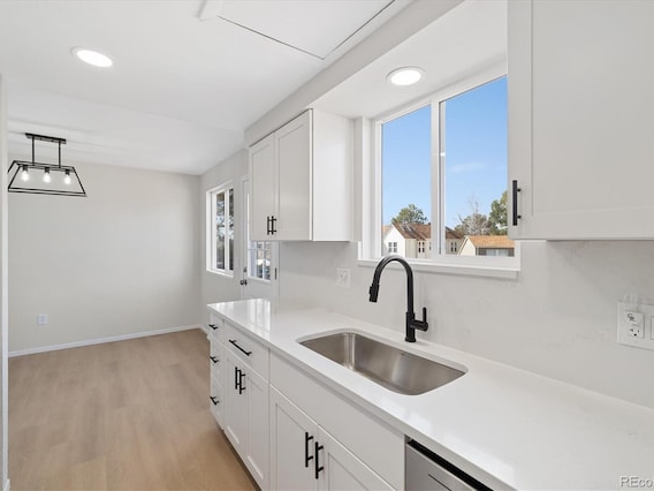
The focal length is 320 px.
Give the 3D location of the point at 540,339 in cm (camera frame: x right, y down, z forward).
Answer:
(75, 33, 112)

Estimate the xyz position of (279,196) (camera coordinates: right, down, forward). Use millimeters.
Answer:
(-324, -332, 2147)

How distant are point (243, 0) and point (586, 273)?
5.15 ft

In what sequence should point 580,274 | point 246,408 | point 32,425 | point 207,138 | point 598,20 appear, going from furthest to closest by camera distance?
1. point 207,138
2. point 32,425
3. point 246,408
4. point 580,274
5. point 598,20

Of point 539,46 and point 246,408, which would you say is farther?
point 246,408

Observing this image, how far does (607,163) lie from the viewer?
2.44ft

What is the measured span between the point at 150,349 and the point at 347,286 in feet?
10.8

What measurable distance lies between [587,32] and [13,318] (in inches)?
214

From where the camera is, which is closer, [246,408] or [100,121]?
[246,408]

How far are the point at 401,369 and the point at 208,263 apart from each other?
3.89 m

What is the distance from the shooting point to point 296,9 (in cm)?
128

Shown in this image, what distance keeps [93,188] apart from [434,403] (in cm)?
484

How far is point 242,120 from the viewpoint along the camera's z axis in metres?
2.46

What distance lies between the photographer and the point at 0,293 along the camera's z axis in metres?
1.70

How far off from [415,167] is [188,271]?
4.18 m

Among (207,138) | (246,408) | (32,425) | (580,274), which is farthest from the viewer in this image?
(207,138)

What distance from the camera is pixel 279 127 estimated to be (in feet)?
7.10

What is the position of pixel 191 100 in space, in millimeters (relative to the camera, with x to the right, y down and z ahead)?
(-911, -973, 2130)

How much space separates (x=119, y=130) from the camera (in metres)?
2.93

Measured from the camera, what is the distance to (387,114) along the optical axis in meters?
1.86

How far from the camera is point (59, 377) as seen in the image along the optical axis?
3.22 metres

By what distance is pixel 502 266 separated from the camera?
1.31 metres

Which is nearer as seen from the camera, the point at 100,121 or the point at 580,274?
the point at 580,274
